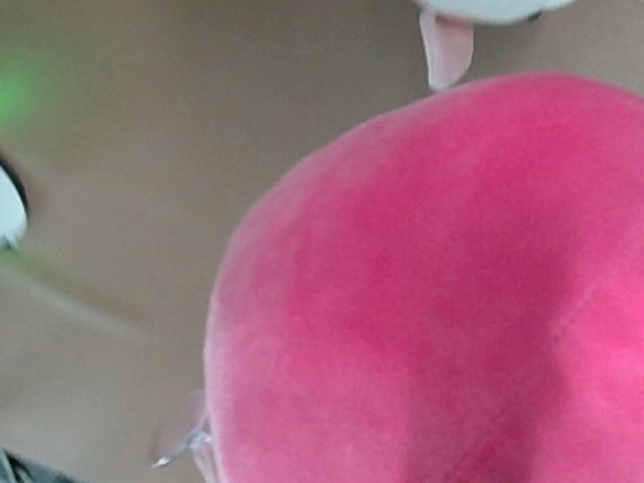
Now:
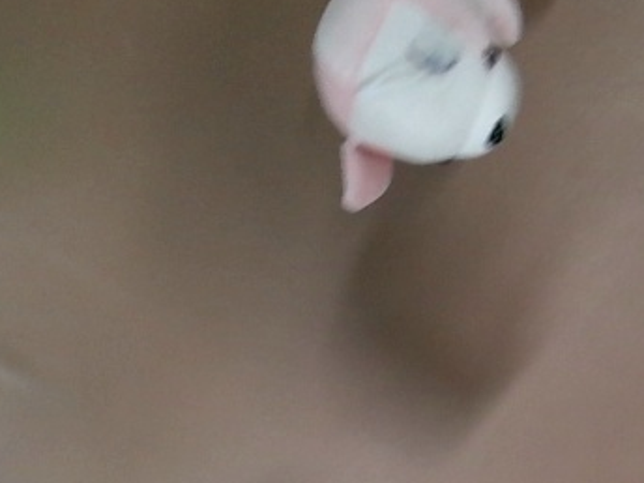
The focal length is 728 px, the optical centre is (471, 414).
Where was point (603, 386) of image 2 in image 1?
out of view
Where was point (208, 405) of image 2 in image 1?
hidden
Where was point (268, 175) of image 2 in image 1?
[341, 76]
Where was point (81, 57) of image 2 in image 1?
out of view
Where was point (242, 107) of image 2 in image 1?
[305, 6]
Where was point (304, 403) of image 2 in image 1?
hidden
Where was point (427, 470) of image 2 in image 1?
hidden
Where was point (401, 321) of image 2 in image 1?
hidden
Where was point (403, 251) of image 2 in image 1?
hidden
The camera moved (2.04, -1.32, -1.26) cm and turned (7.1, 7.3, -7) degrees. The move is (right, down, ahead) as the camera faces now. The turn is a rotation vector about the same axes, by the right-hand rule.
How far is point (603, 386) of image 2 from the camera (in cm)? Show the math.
Same point in image 1: out of view, so can't triangulate
Depth by eye ~ 63.5 cm
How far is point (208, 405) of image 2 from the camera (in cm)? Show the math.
Same point in image 1: hidden, so can't triangulate
Depth by eye ~ 80.4 cm
